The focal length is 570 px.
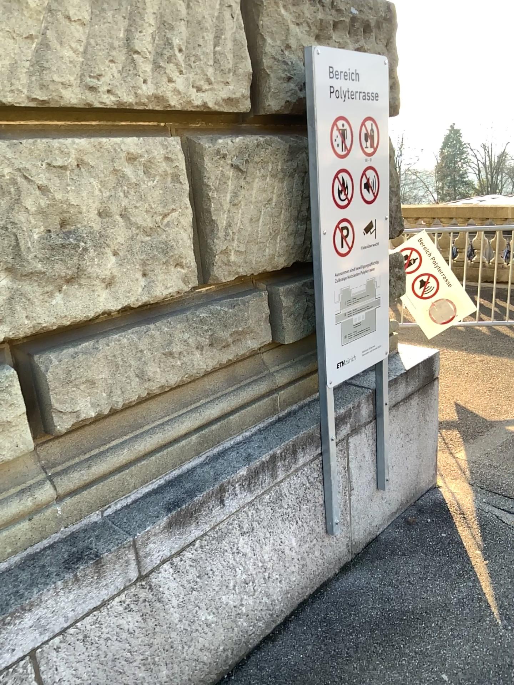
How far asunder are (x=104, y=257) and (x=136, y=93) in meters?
0.43

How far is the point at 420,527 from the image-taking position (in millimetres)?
2555

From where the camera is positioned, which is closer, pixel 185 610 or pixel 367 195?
pixel 185 610

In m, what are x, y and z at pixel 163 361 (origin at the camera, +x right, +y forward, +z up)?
(-0.27, 1.65, -0.08)

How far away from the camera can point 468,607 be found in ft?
6.88

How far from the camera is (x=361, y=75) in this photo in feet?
6.22

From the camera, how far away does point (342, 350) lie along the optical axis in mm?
2064

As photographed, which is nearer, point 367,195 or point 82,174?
point 82,174

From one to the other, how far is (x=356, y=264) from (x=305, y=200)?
296 mm

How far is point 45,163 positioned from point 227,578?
1330mm

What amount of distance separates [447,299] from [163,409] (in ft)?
11.7

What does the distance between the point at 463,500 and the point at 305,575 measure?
84cm

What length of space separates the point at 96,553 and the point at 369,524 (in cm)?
138

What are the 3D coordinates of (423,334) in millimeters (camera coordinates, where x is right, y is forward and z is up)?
(1416, 4809, 4)

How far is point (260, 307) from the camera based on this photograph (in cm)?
195

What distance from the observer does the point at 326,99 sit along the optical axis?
1.84 metres

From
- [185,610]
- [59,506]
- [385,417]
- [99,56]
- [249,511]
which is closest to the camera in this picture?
[99,56]

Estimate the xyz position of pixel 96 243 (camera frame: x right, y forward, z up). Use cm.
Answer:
(-40, 144, 23)

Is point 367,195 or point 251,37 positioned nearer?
point 251,37

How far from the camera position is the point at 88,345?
1.49 m

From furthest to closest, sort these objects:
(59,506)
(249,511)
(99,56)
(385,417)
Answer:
1. (385,417)
2. (249,511)
3. (59,506)
4. (99,56)

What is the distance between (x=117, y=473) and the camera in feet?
5.30

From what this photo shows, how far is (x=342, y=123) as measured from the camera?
6.17 feet
